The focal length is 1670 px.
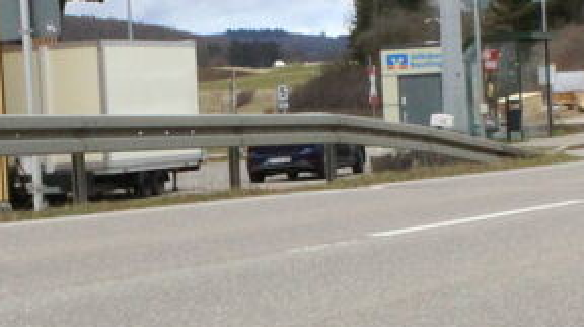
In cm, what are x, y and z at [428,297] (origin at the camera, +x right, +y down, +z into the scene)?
(65, 64, 795)

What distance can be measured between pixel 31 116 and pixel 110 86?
1197 cm

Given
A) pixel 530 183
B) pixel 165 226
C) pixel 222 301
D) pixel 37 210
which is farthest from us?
pixel 530 183

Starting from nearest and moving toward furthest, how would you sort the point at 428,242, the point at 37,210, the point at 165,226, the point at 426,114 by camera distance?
the point at 428,242 → the point at 165,226 → the point at 37,210 → the point at 426,114

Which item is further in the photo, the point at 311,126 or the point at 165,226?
the point at 311,126

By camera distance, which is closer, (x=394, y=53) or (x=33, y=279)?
(x=33, y=279)

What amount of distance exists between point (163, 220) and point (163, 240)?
2092 mm

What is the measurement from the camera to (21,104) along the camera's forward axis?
27790 millimetres

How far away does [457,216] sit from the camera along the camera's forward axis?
13.1m

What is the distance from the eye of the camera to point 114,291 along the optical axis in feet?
27.5

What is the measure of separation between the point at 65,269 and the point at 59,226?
357 centimetres

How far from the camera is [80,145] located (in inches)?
625

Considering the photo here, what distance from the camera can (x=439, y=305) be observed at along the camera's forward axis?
7.64 m

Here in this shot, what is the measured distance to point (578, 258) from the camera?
383 inches

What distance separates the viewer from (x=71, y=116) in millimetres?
16117

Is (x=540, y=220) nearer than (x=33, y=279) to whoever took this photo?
No

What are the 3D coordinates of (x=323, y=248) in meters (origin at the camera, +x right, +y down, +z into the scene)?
(0.20, 0.53, 10.49)

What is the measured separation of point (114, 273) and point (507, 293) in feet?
7.76

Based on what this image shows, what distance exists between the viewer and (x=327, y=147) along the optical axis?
66.9 feet

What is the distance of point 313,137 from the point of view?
64.3ft

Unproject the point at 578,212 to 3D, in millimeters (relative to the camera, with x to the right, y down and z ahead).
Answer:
(2328, 394, 13541)

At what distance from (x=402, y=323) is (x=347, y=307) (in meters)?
0.58

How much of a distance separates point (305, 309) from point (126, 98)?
67.4ft
